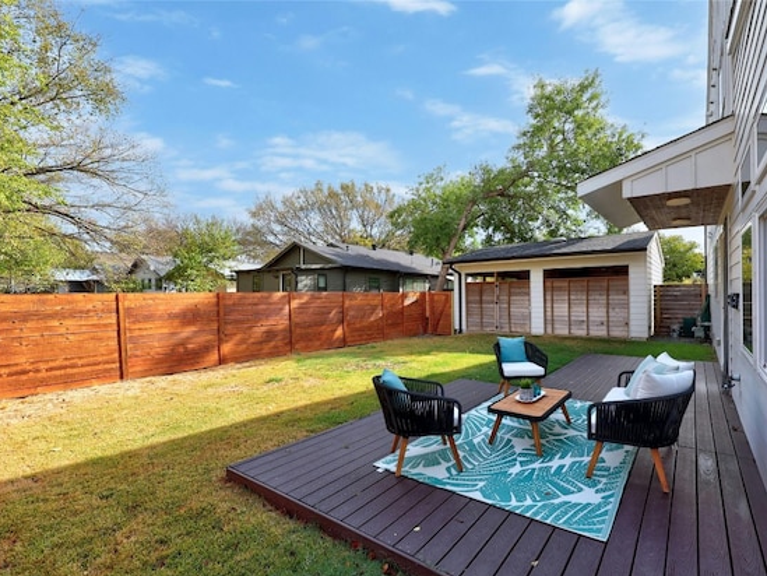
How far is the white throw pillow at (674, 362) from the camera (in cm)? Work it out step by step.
Endpoints: (657, 356), (693, 368)
Actual span ≈ 38.0 cm
Span in the image = √((693 − 657)² + (368 − 356)²) = 38 px
Focal length ≈ 370 px
Distance = focal length × actual span ÷ span in the image = 370 × 38.0 ÷ 38 = 370.0 cm
